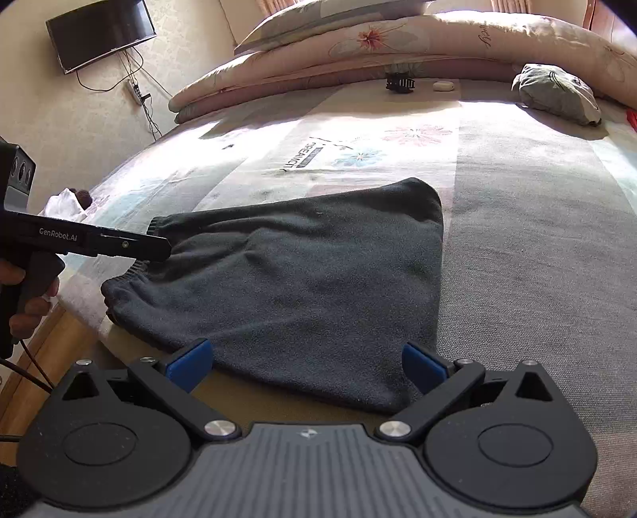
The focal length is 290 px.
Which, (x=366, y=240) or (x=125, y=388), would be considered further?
(x=366, y=240)

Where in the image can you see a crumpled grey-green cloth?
(557,94)

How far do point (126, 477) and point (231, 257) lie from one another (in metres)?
0.238

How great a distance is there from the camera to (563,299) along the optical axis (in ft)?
0.519

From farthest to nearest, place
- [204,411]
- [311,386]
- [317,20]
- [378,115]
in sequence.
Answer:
[317,20]
[378,115]
[311,386]
[204,411]

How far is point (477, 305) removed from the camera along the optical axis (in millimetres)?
184

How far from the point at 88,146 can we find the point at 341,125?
1607mm

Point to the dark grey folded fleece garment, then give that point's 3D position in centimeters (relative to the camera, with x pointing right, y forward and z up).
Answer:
(303, 287), at (-0.4, 22.7, -1.0)

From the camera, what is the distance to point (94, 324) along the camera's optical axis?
308 mm

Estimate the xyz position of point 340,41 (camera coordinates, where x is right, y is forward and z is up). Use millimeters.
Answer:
(97, 677, 685)

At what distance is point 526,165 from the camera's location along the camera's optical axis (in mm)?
277

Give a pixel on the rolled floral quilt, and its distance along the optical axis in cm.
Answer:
[358, 52], 68.0 cm

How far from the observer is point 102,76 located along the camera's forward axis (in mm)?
1175

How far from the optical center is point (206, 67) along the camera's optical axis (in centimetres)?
186.2

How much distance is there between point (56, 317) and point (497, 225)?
1.932 meters

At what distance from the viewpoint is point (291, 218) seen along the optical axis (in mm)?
277

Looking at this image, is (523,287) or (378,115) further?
(378,115)

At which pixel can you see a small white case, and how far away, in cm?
[444, 85], 55.4 cm

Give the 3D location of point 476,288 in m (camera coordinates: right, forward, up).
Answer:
(0.124, 0.193, -0.011)

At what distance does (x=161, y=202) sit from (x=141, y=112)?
5.287 feet

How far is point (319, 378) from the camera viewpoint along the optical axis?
172 mm
